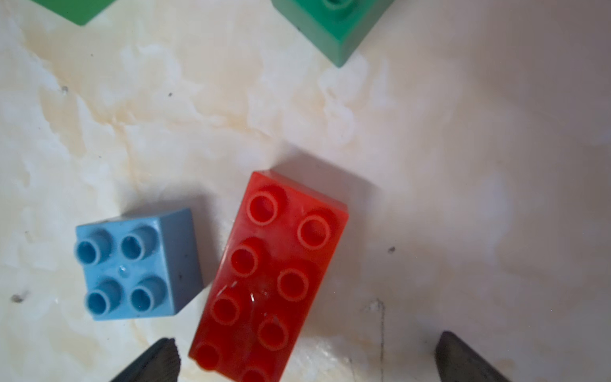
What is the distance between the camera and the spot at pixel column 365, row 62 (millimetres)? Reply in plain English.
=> The depth of the spot at pixel column 365, row 62 is 92mm.
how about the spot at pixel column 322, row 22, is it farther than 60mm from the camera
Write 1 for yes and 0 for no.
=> 1
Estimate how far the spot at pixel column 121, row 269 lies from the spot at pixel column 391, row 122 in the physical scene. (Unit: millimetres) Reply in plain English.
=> The direct distance between the spot at pixel column 391, row 122 and the spot at pixel column 121, row 269 works out to 103mm.
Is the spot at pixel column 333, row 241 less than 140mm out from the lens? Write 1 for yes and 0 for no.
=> 1
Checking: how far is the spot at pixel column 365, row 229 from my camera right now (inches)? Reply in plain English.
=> The camera is separated from the spot at pixel column 365, row 229 by 3.8in.
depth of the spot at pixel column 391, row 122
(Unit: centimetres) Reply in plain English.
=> The spot at pixel column 391, row 122 sits 9.3cm from the camera.
